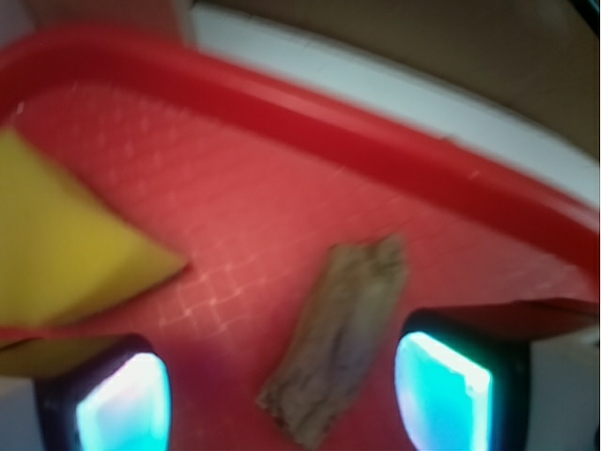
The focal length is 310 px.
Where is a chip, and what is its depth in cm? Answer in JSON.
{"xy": [338, 343], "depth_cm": 8.2}
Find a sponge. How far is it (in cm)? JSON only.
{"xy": [66, 244], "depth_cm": 7.2}
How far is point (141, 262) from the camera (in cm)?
7.8
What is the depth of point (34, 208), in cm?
7.4
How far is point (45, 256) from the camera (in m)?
0.07
